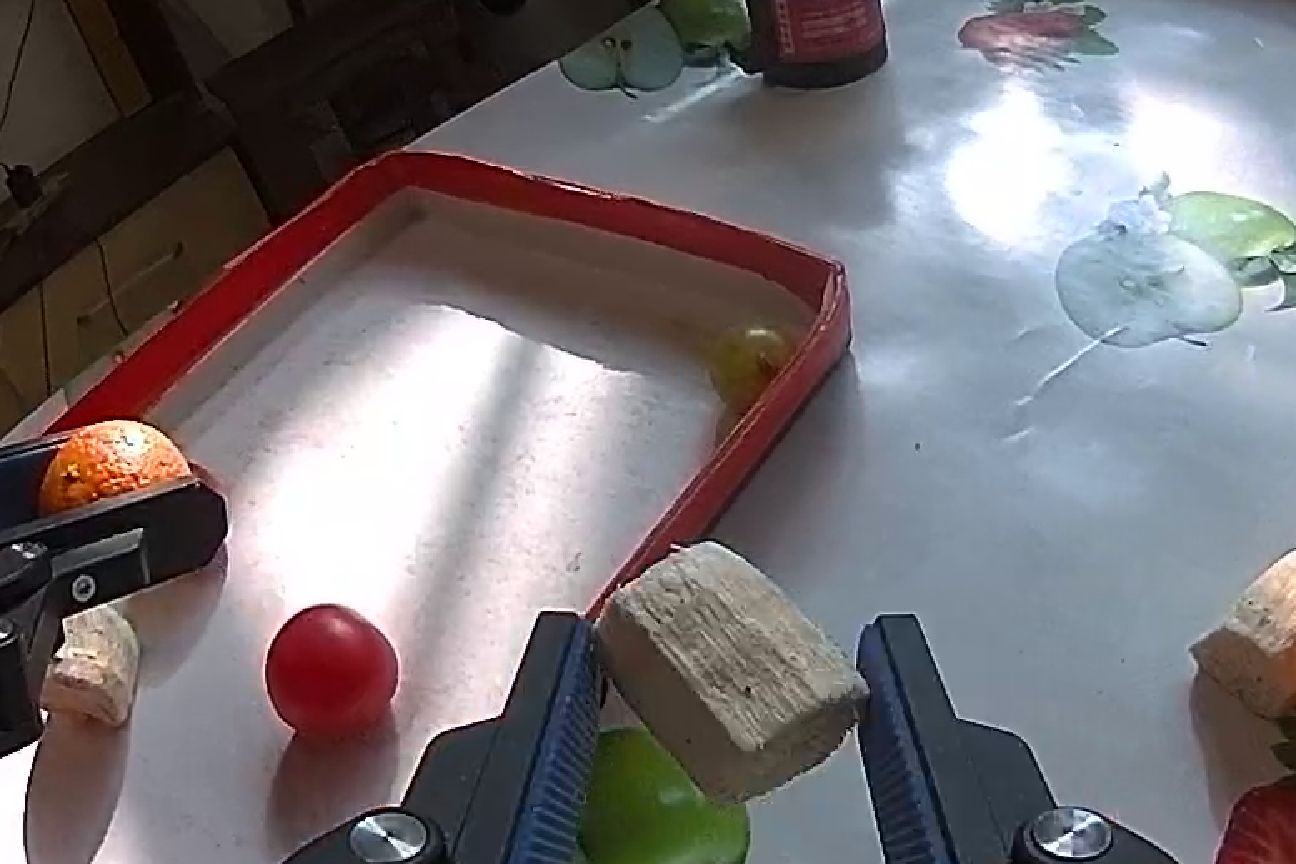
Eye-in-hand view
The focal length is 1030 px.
Input: Would the horizontal pixel coordinate of the centre be smaller than that of the red-rimmed white tray at (x=447, y=400)?
Output: No
Input: To keep a napkin apart from the red-rimmed white tray at (x=447, y=400), which side of the photo, left or right, should it be placed on?
Output: Right
